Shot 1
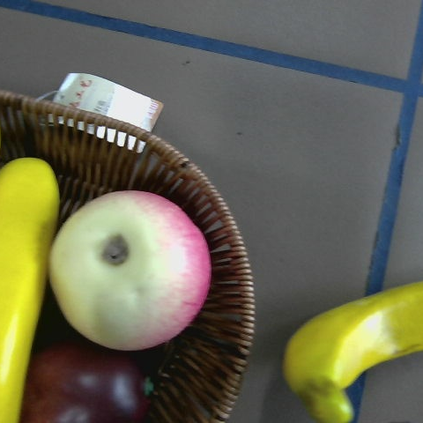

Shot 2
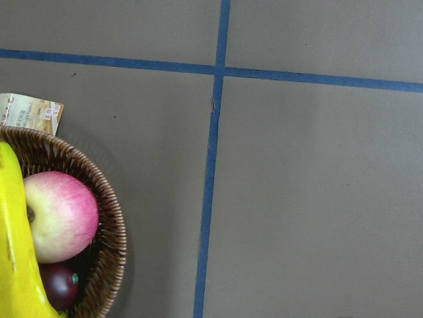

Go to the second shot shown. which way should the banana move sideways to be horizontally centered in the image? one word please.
right
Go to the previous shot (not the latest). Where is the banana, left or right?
right
